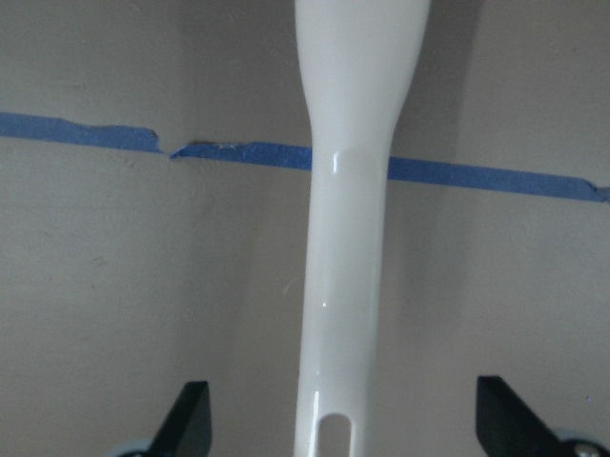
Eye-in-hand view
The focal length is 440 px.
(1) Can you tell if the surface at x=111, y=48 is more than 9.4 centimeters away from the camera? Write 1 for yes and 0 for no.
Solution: 1
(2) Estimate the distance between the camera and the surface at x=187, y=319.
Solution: 21.7 centimeters
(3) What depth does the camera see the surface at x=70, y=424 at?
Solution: 24.0 centimeters
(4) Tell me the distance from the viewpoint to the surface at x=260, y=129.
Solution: 18.3 centimeters
